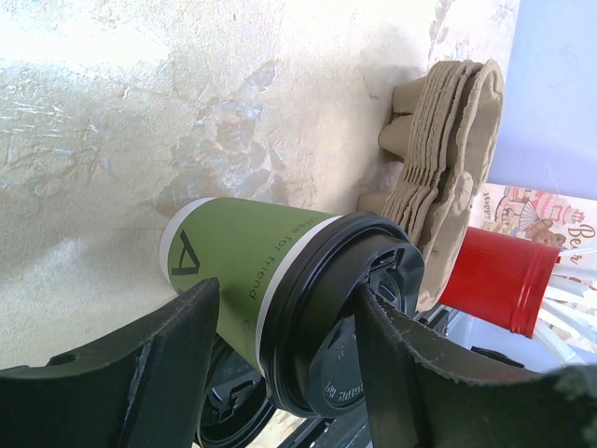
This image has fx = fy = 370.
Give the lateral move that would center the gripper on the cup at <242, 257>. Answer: Left 1.7 cm
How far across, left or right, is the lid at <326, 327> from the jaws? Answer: Right 1.5 cm
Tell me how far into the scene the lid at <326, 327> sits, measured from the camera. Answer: 12.1 cm
